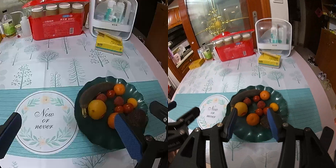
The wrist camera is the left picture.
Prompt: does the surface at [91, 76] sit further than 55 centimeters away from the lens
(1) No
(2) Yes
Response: 1

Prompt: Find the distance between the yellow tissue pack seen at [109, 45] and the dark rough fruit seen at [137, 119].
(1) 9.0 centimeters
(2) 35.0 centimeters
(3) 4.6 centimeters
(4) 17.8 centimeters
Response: 2

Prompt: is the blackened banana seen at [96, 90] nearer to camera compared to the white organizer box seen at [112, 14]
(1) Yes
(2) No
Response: 1

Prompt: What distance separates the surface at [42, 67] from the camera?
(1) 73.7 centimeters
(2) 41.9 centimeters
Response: 2

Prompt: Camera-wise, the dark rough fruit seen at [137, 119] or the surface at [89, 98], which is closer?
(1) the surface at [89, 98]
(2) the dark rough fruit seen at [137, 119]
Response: 2

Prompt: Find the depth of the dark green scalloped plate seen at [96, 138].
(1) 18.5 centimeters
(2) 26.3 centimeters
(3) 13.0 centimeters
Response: 2

